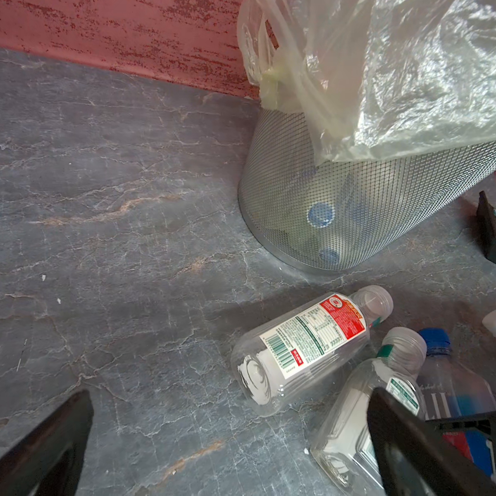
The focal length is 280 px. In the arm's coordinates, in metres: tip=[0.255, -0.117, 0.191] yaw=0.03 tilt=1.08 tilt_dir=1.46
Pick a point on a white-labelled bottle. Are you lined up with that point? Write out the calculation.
White-labelled bottle: at (299, 346)
Going straight down, the gripper lands at: (172, 434)
Error right in the picture ≈ 0.095 m
Error up in the picture ≈ 0.056 m
Picture right, in the arm's axes = (cos(yaw), sin(yaw)) = (cos(0.03), sin(0.03)) = (1.000, 0.030)
Picture up, in the arm's axes = (-sin(yaw), cos(yaw)) = (-0.030, 1.000)
Move = error right × picture right + error up × picture up = 0.095 × (1.000, 0.030) + 0.056 × (-0.030, 1.000) = (0.093, 0.059) m
New position = tip + move = (0.255, -0.117) + (0.093, 0.059) = (0.348, -0.058) m
Distance to move = √(0.093² + 0.059²) = 0.110 m
Lined up (within 0.02 m)? 0.110 ≥ 0.02, so no
